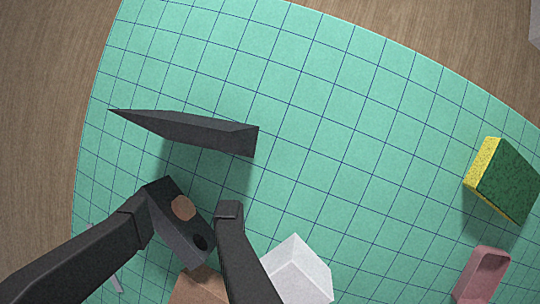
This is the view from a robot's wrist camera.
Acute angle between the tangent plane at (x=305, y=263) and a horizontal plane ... 90°
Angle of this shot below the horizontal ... 80°
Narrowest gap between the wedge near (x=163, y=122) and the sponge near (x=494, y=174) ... 0.22 meters
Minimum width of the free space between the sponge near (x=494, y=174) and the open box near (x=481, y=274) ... 0.04 meters
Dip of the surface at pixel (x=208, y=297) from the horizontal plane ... 9°
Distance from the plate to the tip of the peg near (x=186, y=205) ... 0.01 meters
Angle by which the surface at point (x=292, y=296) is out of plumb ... 90°
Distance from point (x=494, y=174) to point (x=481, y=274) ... 0.14 meters
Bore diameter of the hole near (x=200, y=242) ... 0.02 meters
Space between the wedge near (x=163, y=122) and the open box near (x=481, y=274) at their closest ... 0.28 meters
